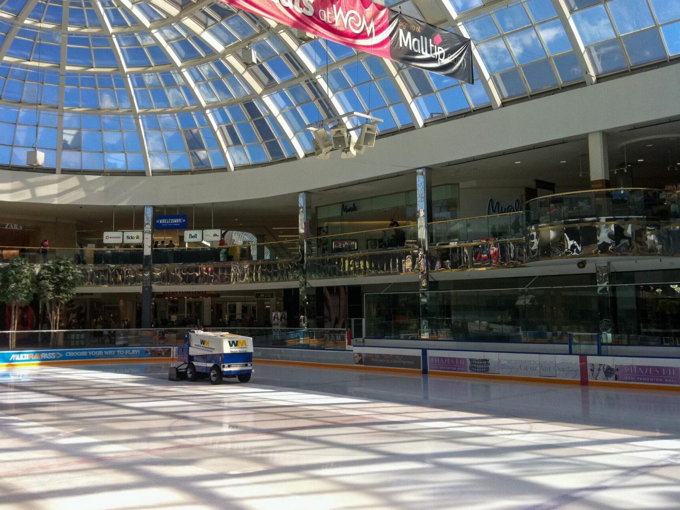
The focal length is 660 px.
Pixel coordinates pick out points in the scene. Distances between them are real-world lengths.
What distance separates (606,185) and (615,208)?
2.13 metres

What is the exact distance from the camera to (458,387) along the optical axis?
21001 millimetres

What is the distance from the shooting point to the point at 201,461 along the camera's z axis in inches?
409

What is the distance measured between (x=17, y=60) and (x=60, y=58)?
198 centimetres

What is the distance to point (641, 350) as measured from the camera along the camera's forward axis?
20.7 m

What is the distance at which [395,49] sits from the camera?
1525cm

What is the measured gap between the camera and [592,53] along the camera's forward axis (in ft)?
79.5

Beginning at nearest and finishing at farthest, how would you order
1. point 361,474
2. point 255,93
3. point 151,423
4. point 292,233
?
1. point 361,474
2. point 151,423
3. point 255,93
4. point 292,233

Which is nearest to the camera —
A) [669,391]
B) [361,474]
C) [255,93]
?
[361,474]

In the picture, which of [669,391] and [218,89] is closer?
[669,391]

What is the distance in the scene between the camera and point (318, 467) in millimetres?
10000

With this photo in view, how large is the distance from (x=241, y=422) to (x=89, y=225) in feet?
129

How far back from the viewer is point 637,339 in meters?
20.9

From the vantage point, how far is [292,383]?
22.6 metres

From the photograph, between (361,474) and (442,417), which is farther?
(442,417)

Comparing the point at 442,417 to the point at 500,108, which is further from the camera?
the point at 500,108

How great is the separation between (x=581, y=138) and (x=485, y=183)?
29.0ft

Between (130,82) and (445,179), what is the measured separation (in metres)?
17.4

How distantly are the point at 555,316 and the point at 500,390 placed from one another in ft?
13.6

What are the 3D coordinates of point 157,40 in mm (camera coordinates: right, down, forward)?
(-8717, -10208, 31419)

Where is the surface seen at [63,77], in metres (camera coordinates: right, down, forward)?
(-14.32, -9.18, 34.09)

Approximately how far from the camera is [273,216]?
46.4 m

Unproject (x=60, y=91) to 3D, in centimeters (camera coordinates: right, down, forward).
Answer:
(-1484, -866, 3496)
